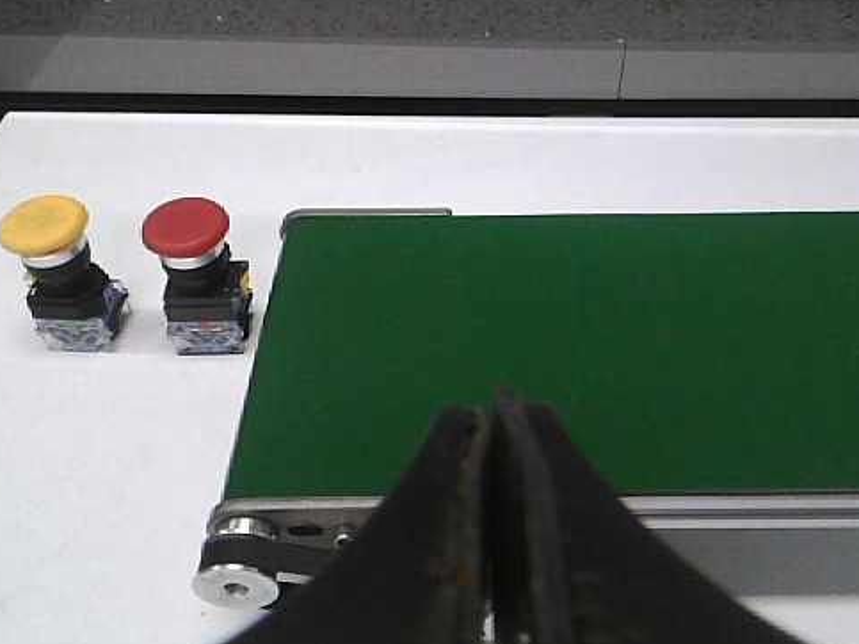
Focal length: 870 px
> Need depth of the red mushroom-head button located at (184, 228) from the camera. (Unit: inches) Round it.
16 inches
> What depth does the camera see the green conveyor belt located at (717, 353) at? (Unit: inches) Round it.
14 inches
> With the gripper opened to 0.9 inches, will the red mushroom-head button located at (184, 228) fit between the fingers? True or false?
false
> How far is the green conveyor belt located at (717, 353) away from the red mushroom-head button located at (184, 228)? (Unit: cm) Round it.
24 centimeters
